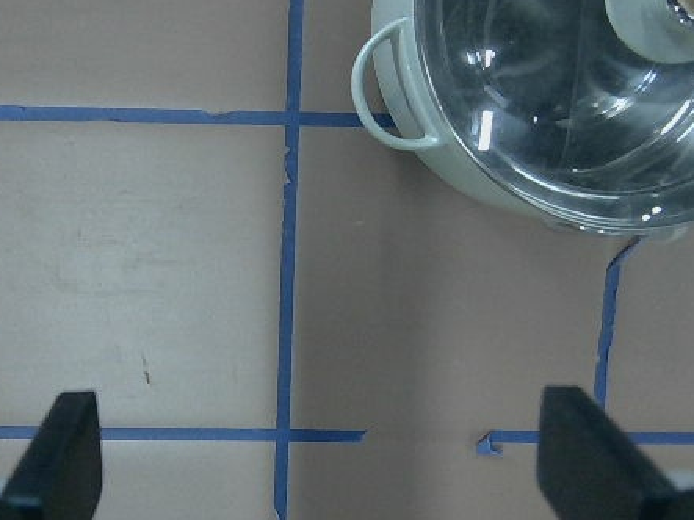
Measured sideways from the fingers, the position of the pot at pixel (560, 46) is 15cm to the right.
The approach depth from the fingertips to the pot is about 29cm.
In the gripper frame, the vertical correction needed to align with the pot is 9cm up.
